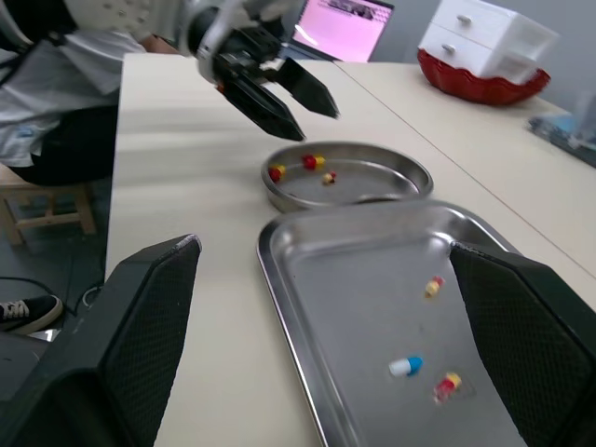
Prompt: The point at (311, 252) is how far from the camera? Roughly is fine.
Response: 30cm

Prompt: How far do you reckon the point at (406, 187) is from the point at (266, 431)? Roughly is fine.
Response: 28cm

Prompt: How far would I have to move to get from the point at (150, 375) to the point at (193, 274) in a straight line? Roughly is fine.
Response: 3cm

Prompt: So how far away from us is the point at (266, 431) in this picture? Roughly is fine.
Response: 18cm

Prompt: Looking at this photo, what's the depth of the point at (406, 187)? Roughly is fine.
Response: 39cm

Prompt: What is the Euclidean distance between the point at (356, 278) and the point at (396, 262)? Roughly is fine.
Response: 4cm

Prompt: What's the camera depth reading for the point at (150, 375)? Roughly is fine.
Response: 7cm

